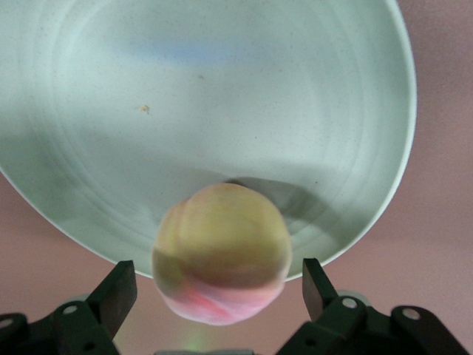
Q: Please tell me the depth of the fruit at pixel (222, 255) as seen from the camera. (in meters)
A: 0.135m
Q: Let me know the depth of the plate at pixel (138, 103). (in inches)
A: 6.3in
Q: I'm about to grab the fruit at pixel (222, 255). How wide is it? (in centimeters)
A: 7.5cm
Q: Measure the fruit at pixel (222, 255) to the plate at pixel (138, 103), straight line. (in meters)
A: 0.095m
